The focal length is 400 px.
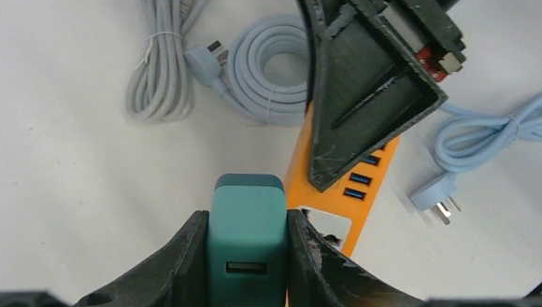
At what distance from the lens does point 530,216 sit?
38.2 centimetres

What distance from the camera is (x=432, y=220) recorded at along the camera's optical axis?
36.8 centimetres

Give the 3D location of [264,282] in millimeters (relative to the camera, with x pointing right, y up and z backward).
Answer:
(-2, -39, -120)

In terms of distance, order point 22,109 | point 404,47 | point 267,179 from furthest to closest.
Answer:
point 22,109, point 404,47, point 267,179

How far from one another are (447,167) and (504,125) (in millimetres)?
70

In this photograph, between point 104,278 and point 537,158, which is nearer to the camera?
point 104,278

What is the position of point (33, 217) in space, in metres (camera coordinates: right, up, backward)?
(-0.198, -0.054, -0.324)

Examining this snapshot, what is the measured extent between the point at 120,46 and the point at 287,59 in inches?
6.32

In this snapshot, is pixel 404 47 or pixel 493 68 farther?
pixel 493 68

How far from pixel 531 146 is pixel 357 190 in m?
0.273

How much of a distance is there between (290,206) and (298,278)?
5.55 inches

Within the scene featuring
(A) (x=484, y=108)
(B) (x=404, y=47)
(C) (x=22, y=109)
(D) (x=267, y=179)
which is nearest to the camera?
(D) (x=267, y=179)

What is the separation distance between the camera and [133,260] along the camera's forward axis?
0.324 meters

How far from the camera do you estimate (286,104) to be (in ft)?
1.123

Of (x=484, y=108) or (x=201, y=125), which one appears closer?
(x=201, y=125)

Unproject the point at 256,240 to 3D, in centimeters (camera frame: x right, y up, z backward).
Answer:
(-0.4, -2.5, -11.6)

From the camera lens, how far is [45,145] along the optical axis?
0.344 m

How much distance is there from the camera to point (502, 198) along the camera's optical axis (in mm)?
383

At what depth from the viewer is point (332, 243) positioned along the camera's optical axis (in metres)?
0.234

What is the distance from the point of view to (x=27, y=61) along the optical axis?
365 millimetres

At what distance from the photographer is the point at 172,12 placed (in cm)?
36.7

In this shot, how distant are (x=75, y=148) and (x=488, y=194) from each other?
1.241 feet

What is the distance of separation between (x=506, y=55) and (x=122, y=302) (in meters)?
0.472
